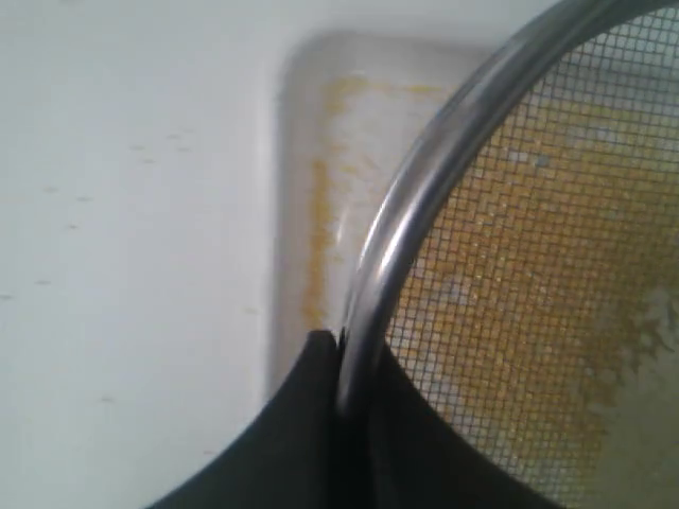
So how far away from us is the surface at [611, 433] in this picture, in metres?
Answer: ~0.208 m
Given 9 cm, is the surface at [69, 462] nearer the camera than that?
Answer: no
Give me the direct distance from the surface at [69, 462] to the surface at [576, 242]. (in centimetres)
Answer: ~20.6 cm
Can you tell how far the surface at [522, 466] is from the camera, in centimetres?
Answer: ~20.6 cm
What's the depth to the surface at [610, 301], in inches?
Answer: ~8.0 in
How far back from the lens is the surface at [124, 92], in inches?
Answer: ~7.3 in
